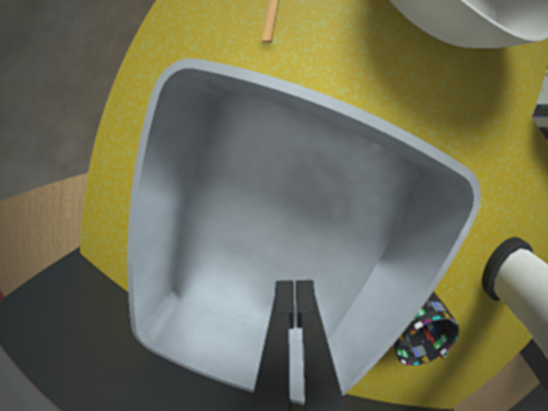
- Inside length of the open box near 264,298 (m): 0.242 meters
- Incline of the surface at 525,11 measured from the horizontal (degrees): 80 deg
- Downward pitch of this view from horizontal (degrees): 72 deg
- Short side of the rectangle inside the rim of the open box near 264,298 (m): 0.204 meters
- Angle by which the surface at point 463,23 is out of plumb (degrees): 6 deg
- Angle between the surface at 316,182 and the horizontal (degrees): 0 deg
